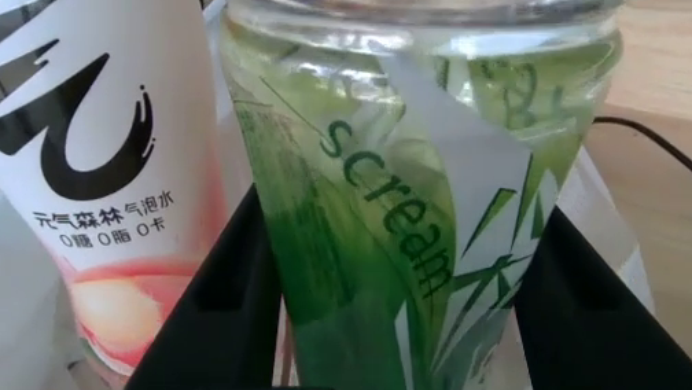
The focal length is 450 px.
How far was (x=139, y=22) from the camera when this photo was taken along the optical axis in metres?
0.102

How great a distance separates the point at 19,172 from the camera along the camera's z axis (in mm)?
110

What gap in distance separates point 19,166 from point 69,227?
1.9 cm

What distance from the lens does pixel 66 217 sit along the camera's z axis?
0.118 metres

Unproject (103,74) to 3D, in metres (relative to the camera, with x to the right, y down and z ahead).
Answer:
(-0.054, -0.027, 0.102)

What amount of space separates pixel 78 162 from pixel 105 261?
0.033 m

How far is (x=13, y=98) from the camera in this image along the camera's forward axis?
99 mm

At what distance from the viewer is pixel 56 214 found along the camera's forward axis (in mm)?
117

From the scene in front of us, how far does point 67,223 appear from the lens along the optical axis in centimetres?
11.9

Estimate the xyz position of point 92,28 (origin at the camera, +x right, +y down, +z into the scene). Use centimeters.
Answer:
(-5.4, -3.6, 9.7)

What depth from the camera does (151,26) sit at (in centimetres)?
10.4

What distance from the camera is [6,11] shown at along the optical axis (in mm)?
91
